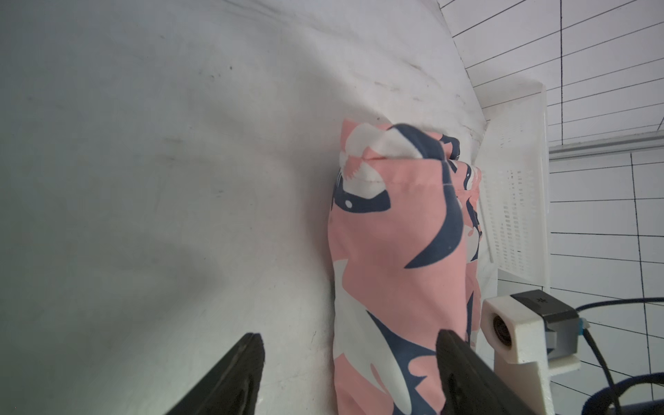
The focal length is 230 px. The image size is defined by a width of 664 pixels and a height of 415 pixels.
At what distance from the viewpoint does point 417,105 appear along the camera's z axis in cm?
28.1

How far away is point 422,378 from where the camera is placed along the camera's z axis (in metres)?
0.122

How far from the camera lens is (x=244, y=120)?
0.124m

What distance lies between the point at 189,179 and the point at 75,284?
0.050 metres

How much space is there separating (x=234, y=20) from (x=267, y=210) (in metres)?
0.094

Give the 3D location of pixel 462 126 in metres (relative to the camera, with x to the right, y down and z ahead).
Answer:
(0.223, -0.137, 0.419)

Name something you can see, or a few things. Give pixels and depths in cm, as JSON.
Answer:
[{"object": "shorts", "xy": [396, 252], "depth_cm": 11.6}, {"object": "white perforated basket", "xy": [513, 215], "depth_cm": 44.3}]

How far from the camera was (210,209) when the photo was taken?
0.366 ft

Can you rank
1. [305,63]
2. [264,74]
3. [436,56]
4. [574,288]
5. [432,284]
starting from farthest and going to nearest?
1. [574,288]
2. [436,56]
3. [305,63]
4. [264,74]
5. [432,284]

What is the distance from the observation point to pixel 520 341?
0.435ft

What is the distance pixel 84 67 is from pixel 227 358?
0.106m

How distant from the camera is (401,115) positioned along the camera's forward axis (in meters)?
0.252

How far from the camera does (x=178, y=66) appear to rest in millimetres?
102

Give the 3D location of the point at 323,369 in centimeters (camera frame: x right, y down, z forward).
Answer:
(-1.1, 10.8, 16.5)

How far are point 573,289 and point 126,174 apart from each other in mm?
840

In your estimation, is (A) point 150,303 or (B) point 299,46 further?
(B) point 299,46

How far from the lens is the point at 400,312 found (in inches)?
4.74

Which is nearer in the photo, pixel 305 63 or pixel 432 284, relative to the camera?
pixel 432 284
